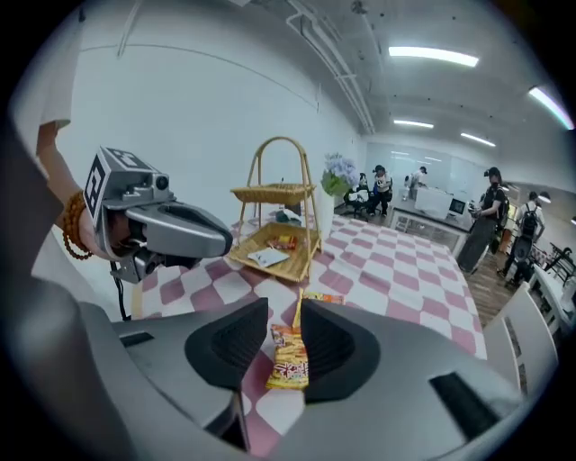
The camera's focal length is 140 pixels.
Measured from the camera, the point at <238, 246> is 38.5 centimeters away.
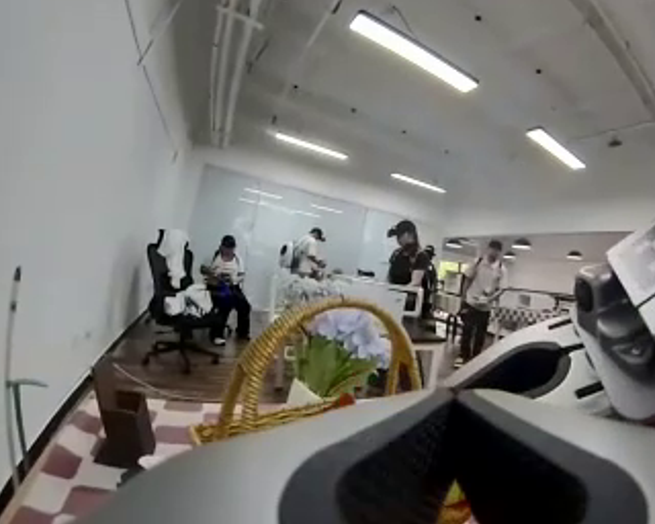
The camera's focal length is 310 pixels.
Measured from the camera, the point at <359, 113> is 377.3 centimeters away.
